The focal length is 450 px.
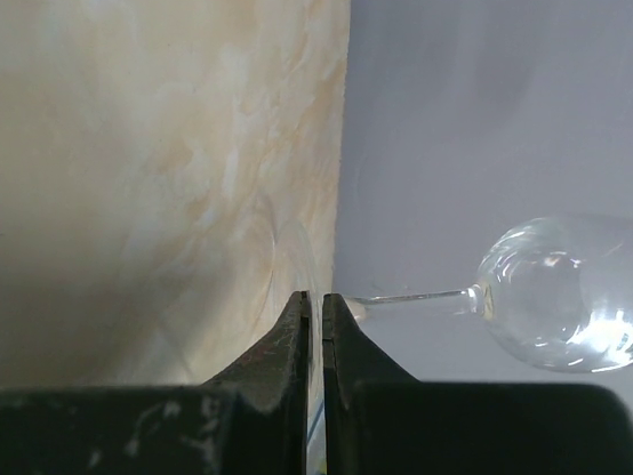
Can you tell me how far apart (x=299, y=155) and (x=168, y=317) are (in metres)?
0.087

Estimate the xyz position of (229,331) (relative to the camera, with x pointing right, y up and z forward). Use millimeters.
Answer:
(-31, -34, 161)

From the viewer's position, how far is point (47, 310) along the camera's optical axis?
76 mm

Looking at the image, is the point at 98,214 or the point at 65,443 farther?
the point at 98,214

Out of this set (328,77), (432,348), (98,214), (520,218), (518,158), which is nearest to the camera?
(98,214)

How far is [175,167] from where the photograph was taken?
9.9cm

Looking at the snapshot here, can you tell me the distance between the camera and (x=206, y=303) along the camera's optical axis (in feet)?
0.444

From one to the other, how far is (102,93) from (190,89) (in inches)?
0.98

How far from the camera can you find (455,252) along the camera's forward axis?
0.332m

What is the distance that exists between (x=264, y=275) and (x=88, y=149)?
11.2cm

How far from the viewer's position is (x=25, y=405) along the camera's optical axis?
34 millimetres

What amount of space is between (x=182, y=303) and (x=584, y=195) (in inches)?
9.44

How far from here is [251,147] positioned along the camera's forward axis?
13.4 centimetres

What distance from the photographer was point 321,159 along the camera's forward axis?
0.209 metres

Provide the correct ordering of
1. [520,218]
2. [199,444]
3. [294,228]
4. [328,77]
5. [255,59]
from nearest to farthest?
[199,444], [255,59], [328,77], [294,228], [520,218]

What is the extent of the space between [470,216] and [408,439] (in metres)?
0.289

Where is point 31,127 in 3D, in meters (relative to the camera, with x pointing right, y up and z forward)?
(-0.040, 0.015, 0.063)

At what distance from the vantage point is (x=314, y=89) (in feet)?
0.559

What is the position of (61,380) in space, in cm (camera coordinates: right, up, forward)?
(-4.8, -2.7, 8.5)

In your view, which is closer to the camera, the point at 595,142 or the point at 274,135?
the point at 274,135

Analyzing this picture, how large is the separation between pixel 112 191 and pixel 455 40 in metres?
0.196

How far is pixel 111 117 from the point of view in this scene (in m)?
0.077

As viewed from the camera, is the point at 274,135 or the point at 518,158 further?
the point at 518,158
